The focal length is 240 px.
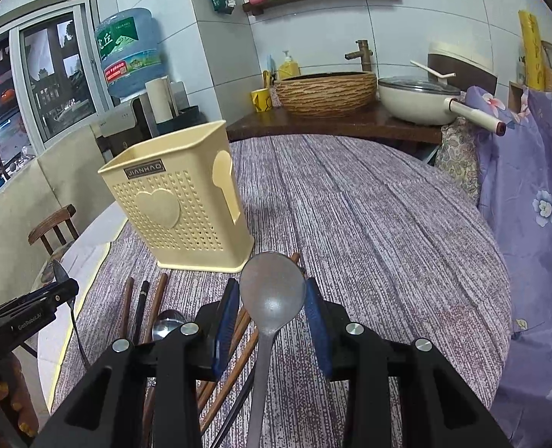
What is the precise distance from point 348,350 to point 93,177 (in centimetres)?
115.1

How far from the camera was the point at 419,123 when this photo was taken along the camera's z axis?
554 millimetres

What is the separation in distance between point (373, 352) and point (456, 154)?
715 millimetres

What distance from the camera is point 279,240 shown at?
0.29 m

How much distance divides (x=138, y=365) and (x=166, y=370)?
0.057 ft

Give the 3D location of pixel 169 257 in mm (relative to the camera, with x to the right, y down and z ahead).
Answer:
(-135, 43, 275)

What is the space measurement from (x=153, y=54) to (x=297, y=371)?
106.8cm

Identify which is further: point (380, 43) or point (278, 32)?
point (278, 32)

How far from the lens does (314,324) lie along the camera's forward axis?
0.303ft

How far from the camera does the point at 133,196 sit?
0.21 meters

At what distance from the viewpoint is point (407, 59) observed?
71.9 cm

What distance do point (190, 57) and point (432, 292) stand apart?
3.391 ft

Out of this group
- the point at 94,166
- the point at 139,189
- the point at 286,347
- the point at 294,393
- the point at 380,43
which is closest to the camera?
the point at 294,393

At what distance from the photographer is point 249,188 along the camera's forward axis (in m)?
0.41

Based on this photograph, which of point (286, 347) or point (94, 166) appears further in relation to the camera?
point (94, 166)

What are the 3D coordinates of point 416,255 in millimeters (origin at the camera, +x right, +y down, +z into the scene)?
(159, 35, 230)

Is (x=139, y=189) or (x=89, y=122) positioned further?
(x=89, y=122)

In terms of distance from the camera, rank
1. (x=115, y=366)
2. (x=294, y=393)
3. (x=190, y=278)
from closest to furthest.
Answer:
(x=115, y=366), (x=294, y=393), (x=190, y=278)

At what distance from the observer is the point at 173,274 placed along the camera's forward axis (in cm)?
27.6

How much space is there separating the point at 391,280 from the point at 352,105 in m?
0.64

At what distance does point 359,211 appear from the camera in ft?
1.01

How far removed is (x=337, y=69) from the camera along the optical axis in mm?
892

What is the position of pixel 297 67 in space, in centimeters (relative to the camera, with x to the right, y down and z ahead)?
(10.7, -75.2, 94.3)
